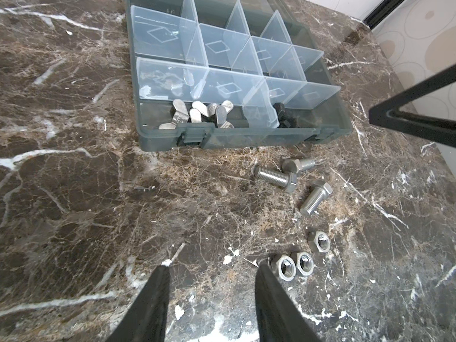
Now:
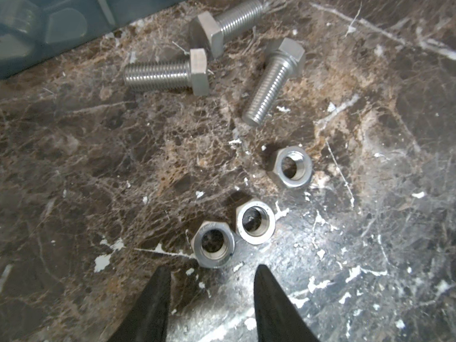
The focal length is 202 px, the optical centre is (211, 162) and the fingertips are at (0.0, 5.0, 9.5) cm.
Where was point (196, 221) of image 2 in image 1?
[273, 254]
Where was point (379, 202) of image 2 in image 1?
[355, 277]
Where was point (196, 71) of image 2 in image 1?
[292, 182]
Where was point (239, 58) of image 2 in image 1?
[299, 180]
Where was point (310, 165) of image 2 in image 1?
[329, 245]
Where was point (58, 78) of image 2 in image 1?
[223, 157]
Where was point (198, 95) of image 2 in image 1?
[282, 190]
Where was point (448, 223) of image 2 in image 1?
[385, 302]
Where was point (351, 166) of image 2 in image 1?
[343, 253]
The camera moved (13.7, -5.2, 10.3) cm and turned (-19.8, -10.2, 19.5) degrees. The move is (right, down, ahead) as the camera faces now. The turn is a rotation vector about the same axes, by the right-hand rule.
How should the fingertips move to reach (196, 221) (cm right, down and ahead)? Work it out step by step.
In image 1: (273, 254)
Lens distortion: small
With the camera's turn undone = (273, 254) rotated by (19.8, 10.2, -19.5) degrees = (325, 152)
Parallax in x = 325 - 196 = 129 px
Pixels from centre = 325 - 211 = 114 px
Depth = (focal length · move right - pixels from centre · move ahead) / parallax = (202 · 13.7 - 114 · 10.3) / 129 = (2767.4 - 1174.2) / 129 = 1593.2 / 129 = 12.4 cm
Right of the camera ≈ -0.9 cm
Down from the camera ≈ 3.4 cm
Offset = (right, down, depth) - fingertips = (-0.9, 3.4, 12.4) - (0.0, 5.0, 9.5) = (-0.9, -1.6, 2.9) cm
Between the fingers? no
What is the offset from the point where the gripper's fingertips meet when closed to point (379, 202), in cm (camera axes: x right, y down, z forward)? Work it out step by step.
In image 1: (355, 277)
Lens distortion: small, but non-square pixels can throw off triangulation
Depth ≈ 14.1 cm
Right of the camera ≈ 11.7 cm
Down from the camera ≈ 2.6 cm
Offset = (right, down, depth) - fingertips = (11.7, 2.6, 14.1) - (0.0, 5.0, 9.5) = (11.7, -2.4, 4.6) cm
Between the fingers? no
